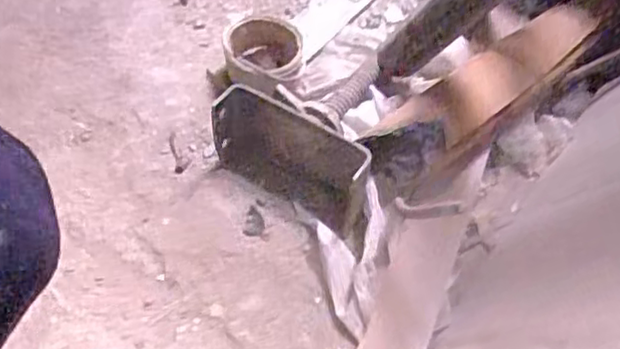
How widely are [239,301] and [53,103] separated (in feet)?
1.141

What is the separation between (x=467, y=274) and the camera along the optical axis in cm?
65.5

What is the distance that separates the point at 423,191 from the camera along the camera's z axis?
67.1cm

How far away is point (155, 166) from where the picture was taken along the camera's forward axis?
0.741m

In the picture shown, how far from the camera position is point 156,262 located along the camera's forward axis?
26.49 inches

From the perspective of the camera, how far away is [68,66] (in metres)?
0.853

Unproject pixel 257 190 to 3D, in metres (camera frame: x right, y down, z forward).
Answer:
(-0.054, 0.016, 0.715)

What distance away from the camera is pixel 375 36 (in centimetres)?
86.7

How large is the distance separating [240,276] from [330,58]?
0.309m

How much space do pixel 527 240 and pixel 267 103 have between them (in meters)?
0.278

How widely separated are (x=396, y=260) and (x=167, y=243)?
0.224 metres

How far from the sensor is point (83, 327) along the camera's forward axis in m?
0.626

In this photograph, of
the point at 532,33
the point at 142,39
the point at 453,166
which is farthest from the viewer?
the point at 142,39

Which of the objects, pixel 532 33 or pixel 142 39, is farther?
pixel 142 39

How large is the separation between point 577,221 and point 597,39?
10.46 inches

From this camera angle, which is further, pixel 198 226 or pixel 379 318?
pixel 198 226

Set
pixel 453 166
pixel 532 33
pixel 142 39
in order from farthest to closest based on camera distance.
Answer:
pixel 142 39, pixel 532 33, pixel 453 166

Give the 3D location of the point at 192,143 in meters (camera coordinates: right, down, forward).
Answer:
(-0.129, -0.034, 0.762)

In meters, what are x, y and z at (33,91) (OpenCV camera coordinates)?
(-0.334, -0.100, 0.834)

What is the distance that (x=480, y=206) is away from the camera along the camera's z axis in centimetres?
70.9

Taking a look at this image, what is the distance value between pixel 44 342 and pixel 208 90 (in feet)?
1.075

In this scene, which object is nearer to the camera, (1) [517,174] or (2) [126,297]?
(2) [126,297]

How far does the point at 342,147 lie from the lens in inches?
25.95
